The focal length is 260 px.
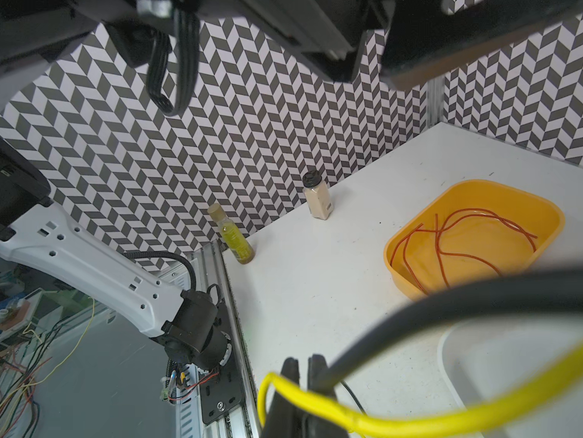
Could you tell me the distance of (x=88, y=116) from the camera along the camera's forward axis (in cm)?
49.7

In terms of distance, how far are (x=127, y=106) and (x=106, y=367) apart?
50.2cm

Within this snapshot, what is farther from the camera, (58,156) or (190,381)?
(58,156)

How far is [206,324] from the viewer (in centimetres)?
39.1

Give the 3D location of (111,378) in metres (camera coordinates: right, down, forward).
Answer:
(-0.358, 0.296, 0.499)

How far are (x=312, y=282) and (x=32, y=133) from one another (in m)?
0.597

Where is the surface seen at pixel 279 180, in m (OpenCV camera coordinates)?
(-0.032, -0.097, 0.705)

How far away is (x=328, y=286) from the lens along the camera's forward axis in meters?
0.515

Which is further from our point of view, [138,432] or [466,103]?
[466,103]

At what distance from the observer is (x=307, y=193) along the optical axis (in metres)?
0.607

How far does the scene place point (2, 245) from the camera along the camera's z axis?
249 mm

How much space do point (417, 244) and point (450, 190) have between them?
112 millimetres

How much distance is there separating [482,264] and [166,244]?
27.71 inches

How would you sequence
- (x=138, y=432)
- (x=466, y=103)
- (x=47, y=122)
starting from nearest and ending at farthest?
1. (x=138, y=432)
2. (x=47, y=122)
3. (x=466, y=103)

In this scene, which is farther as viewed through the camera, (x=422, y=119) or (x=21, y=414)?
(x=422, y=119)

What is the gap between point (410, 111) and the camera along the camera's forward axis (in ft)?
2.469

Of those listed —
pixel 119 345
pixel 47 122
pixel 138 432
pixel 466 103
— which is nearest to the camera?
pixel 138 432

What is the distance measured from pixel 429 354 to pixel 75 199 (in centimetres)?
73.0

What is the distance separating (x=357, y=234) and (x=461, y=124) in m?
0.455

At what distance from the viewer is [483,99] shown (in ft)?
2.125

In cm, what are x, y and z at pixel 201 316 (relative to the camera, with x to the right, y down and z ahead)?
(-13.7, 14.0, 38.6)

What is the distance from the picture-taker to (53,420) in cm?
47.8

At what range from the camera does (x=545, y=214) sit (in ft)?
1.341
